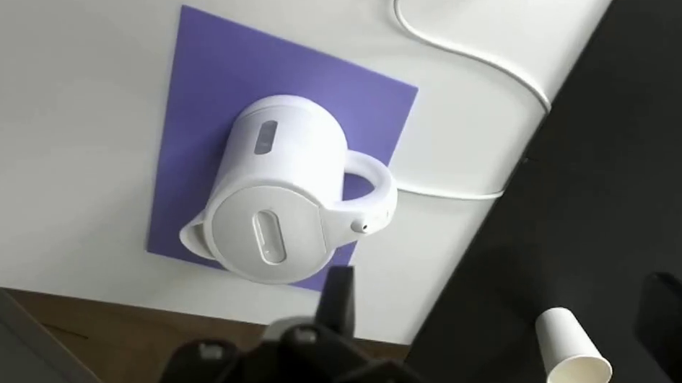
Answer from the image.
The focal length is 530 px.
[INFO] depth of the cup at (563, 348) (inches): 27.9
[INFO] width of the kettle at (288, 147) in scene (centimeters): 15.5
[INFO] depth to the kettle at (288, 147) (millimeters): 488
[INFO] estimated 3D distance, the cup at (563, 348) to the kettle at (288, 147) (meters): 0.455
